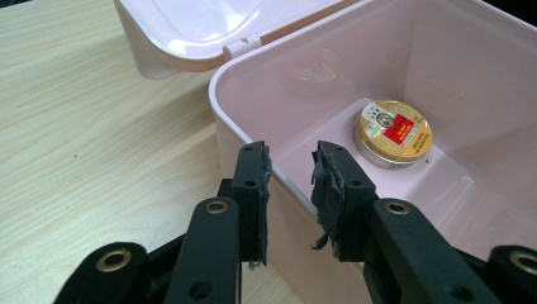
Which side edge, right or left, could the lid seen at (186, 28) reach with the shorter sideways trip? -> left
Which way, left or right, should the robot turn its wrist to bring the lid to the middle of the picture? -> left
Which way should the round tin seen at (391, 132) be pushed to move it toward the middle of the photo, right or left? -> left
